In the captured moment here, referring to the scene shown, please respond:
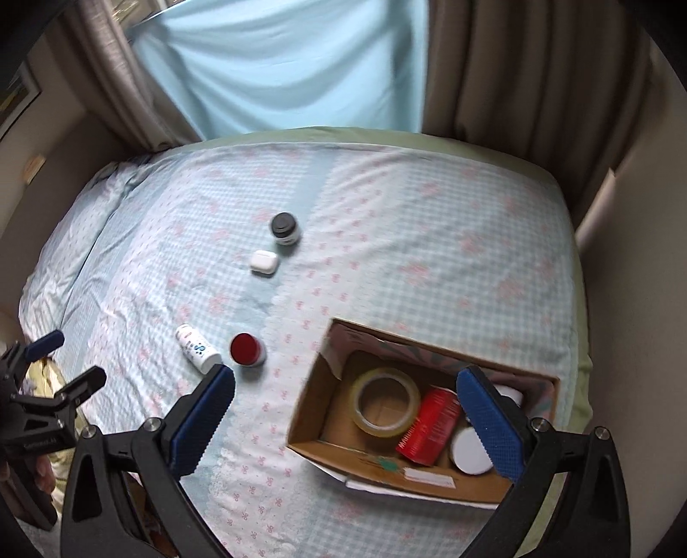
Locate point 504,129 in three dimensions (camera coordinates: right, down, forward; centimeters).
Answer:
(43.1, -42.1, 51.8)

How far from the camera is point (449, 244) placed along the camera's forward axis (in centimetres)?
44.1

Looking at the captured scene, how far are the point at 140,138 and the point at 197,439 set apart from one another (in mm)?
1359

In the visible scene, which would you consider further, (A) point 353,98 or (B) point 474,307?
(A) point 353,98

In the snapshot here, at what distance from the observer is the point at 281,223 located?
47.6 centimetres

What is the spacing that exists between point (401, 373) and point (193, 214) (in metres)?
0.621

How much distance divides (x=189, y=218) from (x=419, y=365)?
635mm

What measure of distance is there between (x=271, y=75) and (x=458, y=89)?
2.153 ft

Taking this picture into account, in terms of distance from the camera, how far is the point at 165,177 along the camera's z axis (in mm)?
739

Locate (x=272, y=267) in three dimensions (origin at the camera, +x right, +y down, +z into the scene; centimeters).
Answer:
(-12.8, -3.8, 47.4)

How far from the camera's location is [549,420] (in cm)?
22.1

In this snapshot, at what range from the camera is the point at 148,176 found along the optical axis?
78.9cm

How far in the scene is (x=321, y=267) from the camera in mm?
466

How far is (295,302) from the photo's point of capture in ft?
1.463

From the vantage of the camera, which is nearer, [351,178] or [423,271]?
[423,271]

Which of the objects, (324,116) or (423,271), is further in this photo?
(324,116)

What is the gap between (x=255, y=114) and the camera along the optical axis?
86.2 centimetres

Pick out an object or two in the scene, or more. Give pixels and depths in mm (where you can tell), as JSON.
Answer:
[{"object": "cardboard box", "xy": [309, 412], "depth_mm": 303}, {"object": "tape roll", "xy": [385, 401], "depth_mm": 349}, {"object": "black-lidded jar", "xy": [284, 228], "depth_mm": 470}, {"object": "wall", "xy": [644, 258]}, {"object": "white-lidded jar", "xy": [470, 449], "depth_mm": 271}, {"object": "red-lidded jar", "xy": [246, 349], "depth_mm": 390}]
